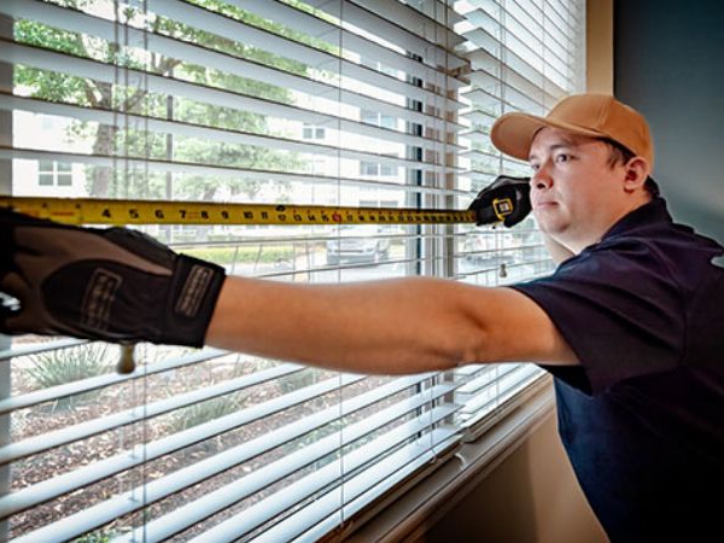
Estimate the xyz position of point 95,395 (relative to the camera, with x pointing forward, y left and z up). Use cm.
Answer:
(77, 38, -18)

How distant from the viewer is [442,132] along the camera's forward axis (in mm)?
1412

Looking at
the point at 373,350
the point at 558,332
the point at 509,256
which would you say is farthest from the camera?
the point at 509,256

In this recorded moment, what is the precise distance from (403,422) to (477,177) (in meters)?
0.72

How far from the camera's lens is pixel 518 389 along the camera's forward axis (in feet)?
6.14

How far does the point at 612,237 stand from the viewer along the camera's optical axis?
1096 millimetres

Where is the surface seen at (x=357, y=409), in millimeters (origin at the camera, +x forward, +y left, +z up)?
(1092, 9, -280)

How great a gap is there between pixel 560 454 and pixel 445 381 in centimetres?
86

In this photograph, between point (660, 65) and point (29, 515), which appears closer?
point (29, 515)

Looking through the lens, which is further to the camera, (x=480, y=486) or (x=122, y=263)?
(x=480, y=486)

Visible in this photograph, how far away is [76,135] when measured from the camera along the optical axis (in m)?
0.72

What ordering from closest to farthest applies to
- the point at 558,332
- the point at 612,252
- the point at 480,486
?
the point at 558,332
the point at 612,252
the point at 480,486

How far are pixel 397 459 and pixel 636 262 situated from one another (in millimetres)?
709

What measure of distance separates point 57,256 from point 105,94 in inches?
13.0

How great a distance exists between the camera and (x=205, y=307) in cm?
54

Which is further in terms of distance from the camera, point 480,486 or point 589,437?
point 480,486

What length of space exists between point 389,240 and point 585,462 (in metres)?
0.71

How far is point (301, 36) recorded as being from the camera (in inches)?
41.9

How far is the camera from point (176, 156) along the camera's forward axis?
2.68ft

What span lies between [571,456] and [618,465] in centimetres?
16

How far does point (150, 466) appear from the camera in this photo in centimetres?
84

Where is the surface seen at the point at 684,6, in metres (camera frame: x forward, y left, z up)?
(2.66, -1.59, 1.30)

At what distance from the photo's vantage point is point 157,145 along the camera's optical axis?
779 millimetres
